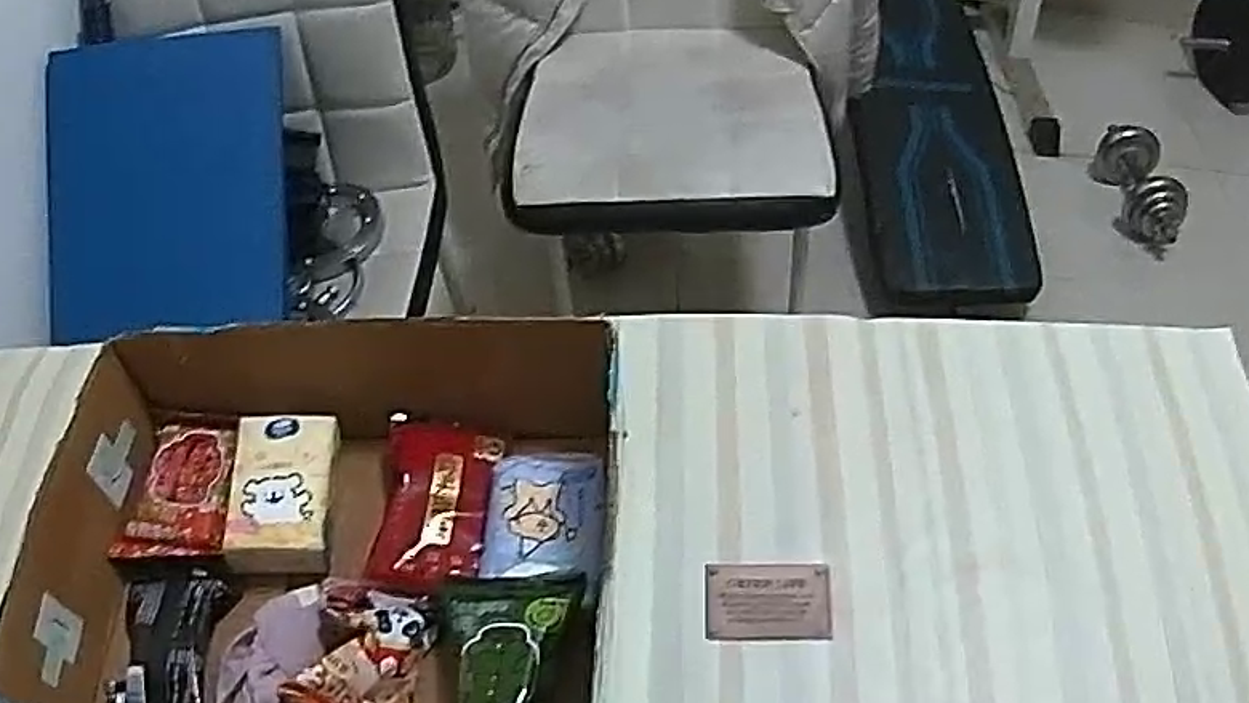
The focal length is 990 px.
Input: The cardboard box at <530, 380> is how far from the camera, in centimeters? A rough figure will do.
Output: 59 cm or so.
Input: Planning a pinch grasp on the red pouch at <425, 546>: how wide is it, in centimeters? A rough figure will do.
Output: roughly 6 cm
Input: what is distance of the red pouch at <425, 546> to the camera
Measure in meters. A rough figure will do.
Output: Looks like 0.56 m.
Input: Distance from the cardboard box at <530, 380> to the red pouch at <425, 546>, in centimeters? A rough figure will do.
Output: Approximately 12 cm.
